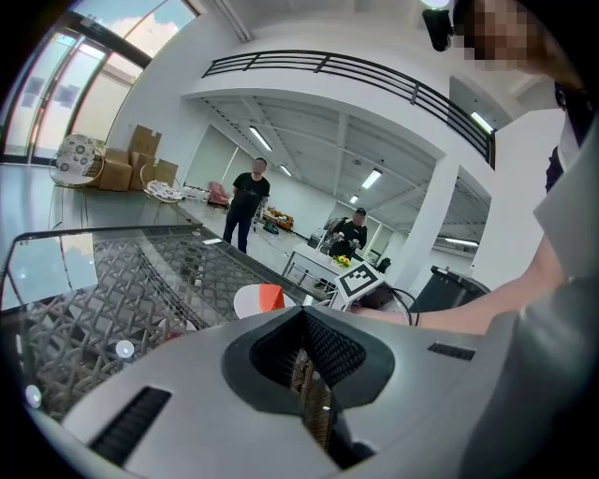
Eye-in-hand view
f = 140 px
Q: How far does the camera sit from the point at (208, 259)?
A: roughly 35.7cm
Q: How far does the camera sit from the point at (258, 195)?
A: roughly 179.2cm
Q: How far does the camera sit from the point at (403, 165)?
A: roughly 201.2cm
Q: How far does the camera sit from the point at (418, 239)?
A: roughly 118.8cm
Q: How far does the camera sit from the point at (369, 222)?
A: roughly 481.2cm
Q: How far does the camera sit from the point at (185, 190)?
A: roughly 312.4cm
